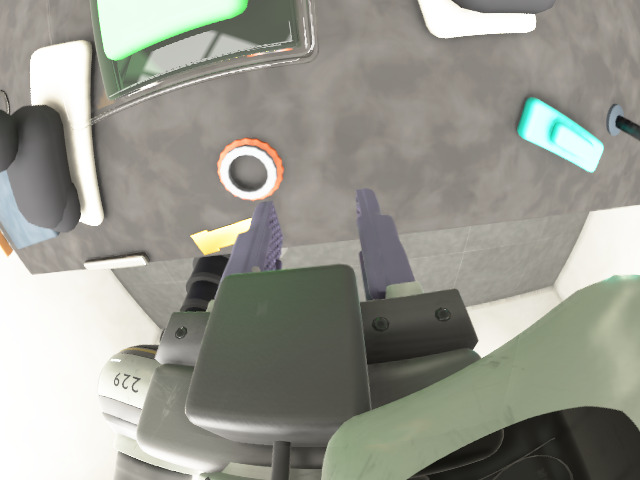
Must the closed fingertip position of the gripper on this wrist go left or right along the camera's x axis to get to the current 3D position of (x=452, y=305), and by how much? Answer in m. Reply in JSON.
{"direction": "right", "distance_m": 0.039}

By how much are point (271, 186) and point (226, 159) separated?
56mm

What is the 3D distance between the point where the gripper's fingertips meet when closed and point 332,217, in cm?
15.7

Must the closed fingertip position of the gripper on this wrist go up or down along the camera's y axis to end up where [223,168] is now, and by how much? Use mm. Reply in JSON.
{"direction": "up", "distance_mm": 60}

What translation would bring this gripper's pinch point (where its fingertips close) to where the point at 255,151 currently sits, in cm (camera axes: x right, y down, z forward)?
(-6.3, -7.3, 9.0)

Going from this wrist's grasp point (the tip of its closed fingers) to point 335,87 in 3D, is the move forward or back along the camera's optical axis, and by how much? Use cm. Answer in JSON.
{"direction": "forward", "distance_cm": 6.2}

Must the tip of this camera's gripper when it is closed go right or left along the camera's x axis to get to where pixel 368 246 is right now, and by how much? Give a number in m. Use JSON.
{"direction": "right", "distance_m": 0.022}

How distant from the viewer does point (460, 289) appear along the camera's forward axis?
5.166 ft

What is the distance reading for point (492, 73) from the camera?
195mm

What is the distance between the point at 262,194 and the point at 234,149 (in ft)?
0.192

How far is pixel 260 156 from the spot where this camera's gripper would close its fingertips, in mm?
130

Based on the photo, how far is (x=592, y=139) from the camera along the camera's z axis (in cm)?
19.6

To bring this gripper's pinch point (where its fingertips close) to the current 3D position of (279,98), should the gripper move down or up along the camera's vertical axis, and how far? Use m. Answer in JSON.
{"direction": "up", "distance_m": 0.120}

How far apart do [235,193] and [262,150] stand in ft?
0.194

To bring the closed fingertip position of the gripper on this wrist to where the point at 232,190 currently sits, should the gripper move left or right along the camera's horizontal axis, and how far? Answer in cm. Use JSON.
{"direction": "left", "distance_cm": 9.4}

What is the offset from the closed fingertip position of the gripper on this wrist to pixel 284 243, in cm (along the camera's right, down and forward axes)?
(-4.4, 2.0, 18.1)

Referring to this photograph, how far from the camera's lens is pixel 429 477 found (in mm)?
43

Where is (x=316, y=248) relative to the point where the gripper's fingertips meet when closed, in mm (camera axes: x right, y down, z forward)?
(-16, 59, 1187)

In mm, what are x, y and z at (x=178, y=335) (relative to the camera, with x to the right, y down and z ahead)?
(-45, 30, 71)

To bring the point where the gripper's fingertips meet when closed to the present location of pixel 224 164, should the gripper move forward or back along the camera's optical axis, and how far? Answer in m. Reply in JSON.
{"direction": "forward", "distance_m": 0.098}
